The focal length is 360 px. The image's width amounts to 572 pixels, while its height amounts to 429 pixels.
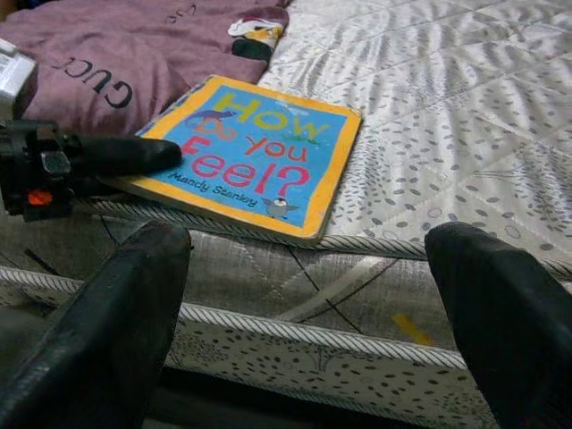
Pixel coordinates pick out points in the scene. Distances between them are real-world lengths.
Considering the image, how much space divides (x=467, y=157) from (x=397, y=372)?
0.185m

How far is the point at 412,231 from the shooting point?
10.03 inches

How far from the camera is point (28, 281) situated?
320mm

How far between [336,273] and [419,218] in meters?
0.074

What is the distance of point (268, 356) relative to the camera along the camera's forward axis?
1.035ft

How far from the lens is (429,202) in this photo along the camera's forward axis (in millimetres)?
273

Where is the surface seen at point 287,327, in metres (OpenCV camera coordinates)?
(0.002, 0.087, 0.273)

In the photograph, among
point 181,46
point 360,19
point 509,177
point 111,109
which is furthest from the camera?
point 360,19

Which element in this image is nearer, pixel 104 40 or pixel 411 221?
pixel 411 221

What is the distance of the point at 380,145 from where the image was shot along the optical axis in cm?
33.3

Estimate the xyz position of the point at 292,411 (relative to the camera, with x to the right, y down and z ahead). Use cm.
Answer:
(0.8, 21.6, 39.2)

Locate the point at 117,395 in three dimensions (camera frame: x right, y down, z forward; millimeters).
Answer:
(-28, 31, 60)

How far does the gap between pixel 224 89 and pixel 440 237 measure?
335mm

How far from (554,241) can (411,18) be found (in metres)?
0.484

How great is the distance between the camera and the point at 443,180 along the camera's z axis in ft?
0.949

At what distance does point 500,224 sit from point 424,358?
0.107 meters

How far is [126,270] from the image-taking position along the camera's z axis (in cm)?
6.7

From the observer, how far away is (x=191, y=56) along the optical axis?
44.5 cm

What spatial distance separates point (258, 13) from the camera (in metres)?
0.576

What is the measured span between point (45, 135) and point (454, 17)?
615 millimetres

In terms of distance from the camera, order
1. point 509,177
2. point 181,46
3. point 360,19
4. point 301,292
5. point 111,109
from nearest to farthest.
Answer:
point 301,292
point 509,177
point 111,109
point 181,46
point 360,19

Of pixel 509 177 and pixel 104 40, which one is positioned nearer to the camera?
pixel 509 177

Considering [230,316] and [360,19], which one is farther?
[360,19]
